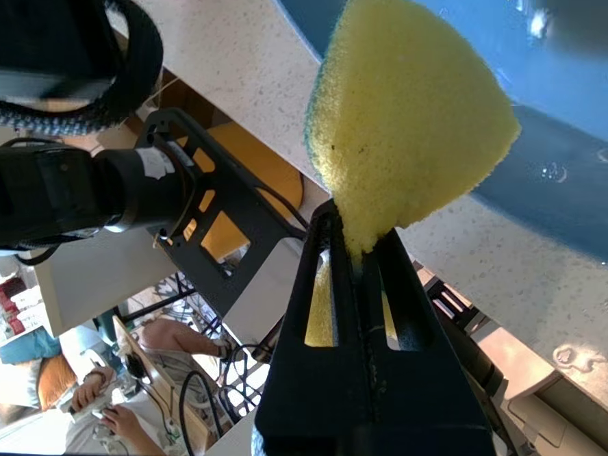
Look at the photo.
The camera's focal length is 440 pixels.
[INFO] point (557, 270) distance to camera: 25 cm
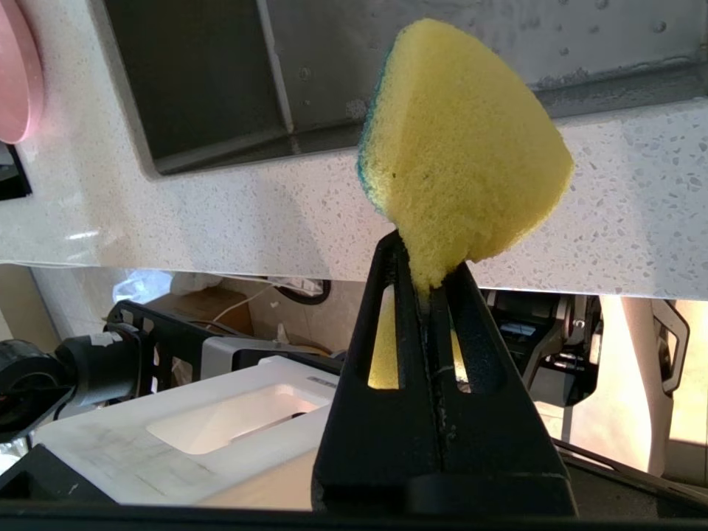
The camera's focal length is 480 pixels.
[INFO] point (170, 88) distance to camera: 53 cm
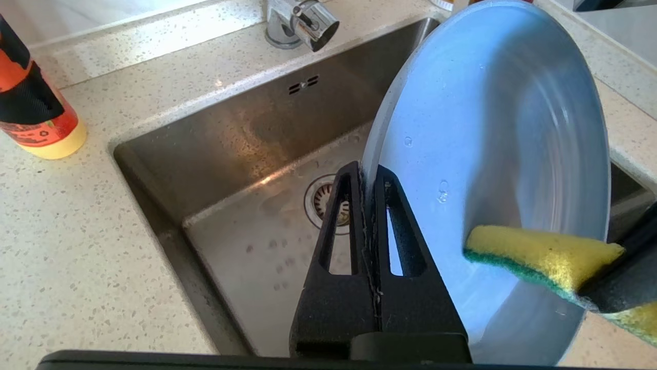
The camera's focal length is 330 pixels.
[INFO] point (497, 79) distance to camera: 19 cm
